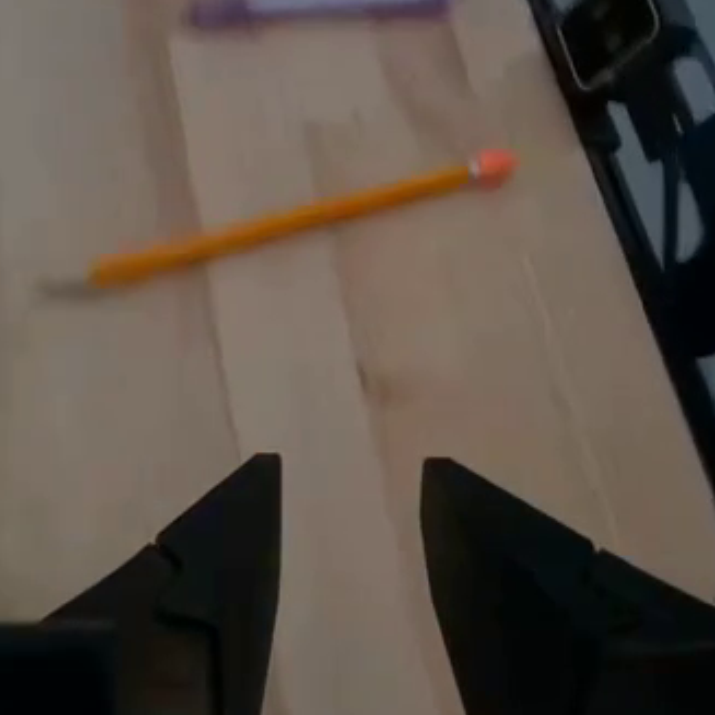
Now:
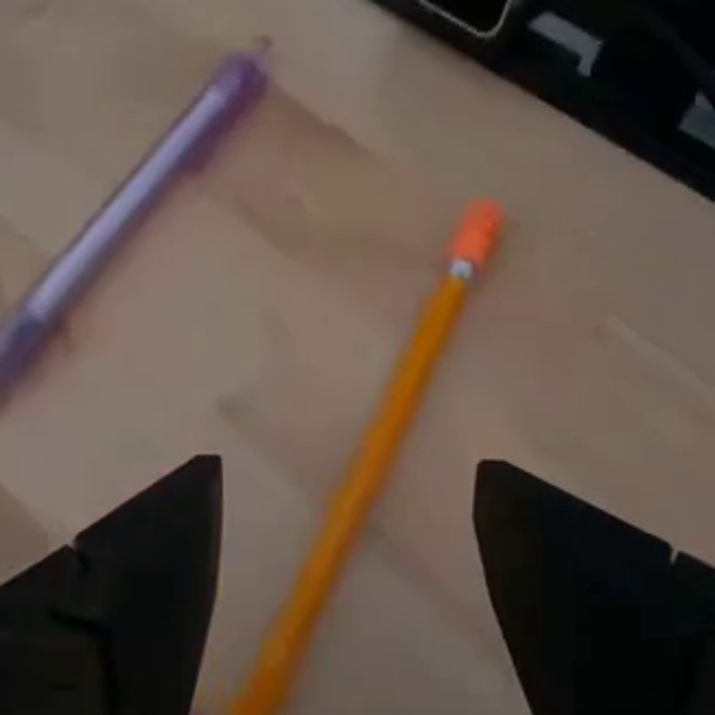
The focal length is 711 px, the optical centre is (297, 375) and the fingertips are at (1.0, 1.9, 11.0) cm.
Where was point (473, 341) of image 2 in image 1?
[451, 205]
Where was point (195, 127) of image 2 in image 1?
out of view
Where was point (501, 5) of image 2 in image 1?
[600, 75]
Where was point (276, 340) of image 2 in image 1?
[355, 127]
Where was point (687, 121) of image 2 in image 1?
[642, 205]
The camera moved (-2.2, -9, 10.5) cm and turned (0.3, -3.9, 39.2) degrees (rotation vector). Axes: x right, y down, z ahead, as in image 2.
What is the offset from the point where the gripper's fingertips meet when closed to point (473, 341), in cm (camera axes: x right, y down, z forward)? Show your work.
In image 1: (451, 205)
Lens distortion: small
With the camera's turn undone = (451, 205) rotated by (-0.3, 3.9, -39.2) degrees = (355, 131)
Parallax in y = 131 - 341 = -210 px
Pixels from centre = 131 - 375 = -244 px
Depth = (focal length * move down - pixels from centre * move ahead) / parallax = (711 * (-9) - (-244) * 10.5) / (-210) = (-6399 - (-2562)) / (-210) = -3837 / (-210) = 18.3 cm
Right of the camera = (x - centre x) * depth / focal length = (473 - 297) * 18.3 / 711 = 4.5 cm
Down from the camera = (y - centre y) * depth / focal length = (341 - 375) * 18.3 / 711 = -0.9 cm
Offset = (right, down, depth) - fingertips = (4.5, -0.9, 18.3) - (1.0, 1.9, 11.0) = (3.5, -2.8, 7.3) cm
If I closed now, would that point be between the fingertips? no
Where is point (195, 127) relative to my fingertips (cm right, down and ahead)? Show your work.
In image 1: out of view, so can't triangulate
Depth ≈ 21.2 cm
Right of the camera = (x - centre x) * depth / focal length = (195 - 297) * 21.2 / 711 = -3.0 cm
Down from the camera = (y - centre y) * depth / focal length = (127 - 375) * 21.2 / 711 = -7.4 cm
Offset = (right, down, depth) - fingertips = (-3.0, -7.4, 21.2) - (1.0, 1.9, 11.0) = (-4.0, -9.3, 10.2) cm
If I closed now, would that point be between the fingertips? no
